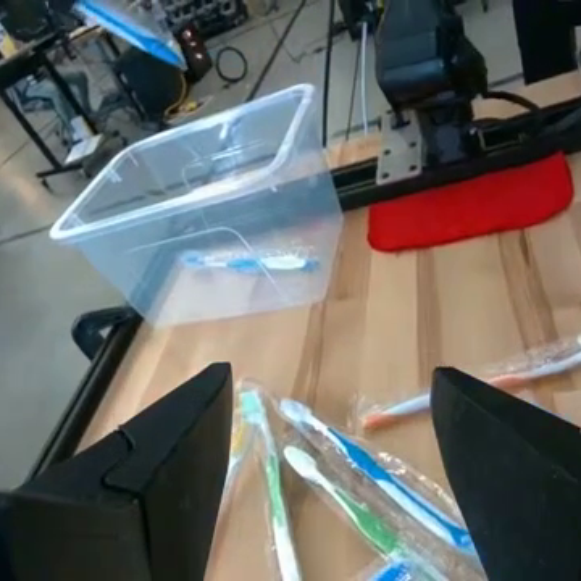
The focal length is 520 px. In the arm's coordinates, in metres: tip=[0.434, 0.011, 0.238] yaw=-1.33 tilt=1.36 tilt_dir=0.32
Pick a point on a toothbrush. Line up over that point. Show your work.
Toothbrush: at (254, 412)
Spot straight below the gripper: below the picture
Gap right in the picture ≈ -0.117 m
Gap up in the picture ≈ 0.218 m
Picture right, in the arm's axes = (cos(yaw), sin(yaw)) = (cos(-1.33), sin(-1.33)) = (0.238, -0.971)
Picture up, in the arm's axes = (-sin(yaw), cos(yaw)) = (0.971, 0.238)
Move = gap right · picture right + gap up · picture up = -0.117 · (0.238, -0.971) + 0.218 · (0.971, 0.238) = (0.184, 0.165) m
Goal = tip + move = (0.434, 0.011) + (0.184, 0.165) = (0.618, 0.176) m
Length of the move = √(0.184² + 0.165²) = 0.247 m
Lined up to begin with (within 0.02 m)? 0.247 ≥ 0.02, so no
